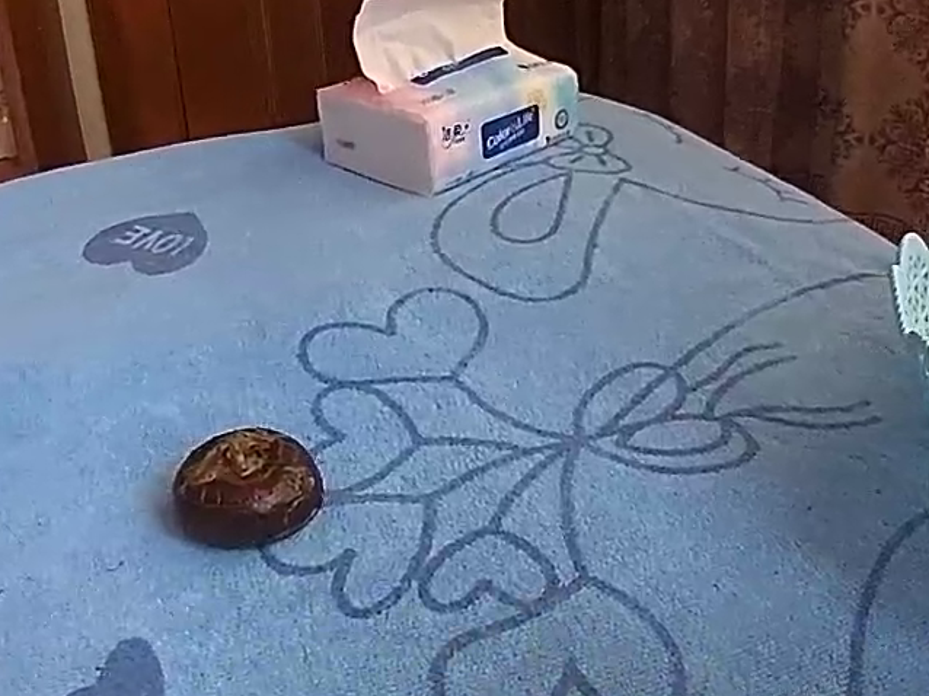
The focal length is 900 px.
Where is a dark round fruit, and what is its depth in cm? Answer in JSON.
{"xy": [252, 484], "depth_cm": 25.2}
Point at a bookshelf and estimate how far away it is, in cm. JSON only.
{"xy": [18, 16], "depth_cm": 104.2}
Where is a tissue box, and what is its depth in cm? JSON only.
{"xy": [488, 109], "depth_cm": 45.5}
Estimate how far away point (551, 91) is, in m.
0.479
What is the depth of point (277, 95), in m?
1.337
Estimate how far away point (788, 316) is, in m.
0.339
